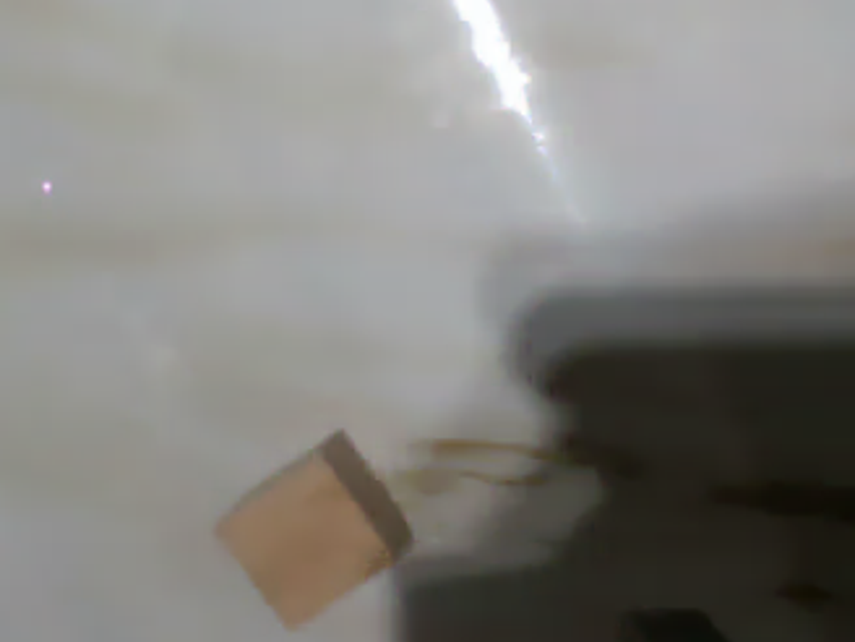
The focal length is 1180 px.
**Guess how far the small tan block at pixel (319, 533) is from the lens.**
291 mm

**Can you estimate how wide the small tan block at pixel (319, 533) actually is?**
41 mm

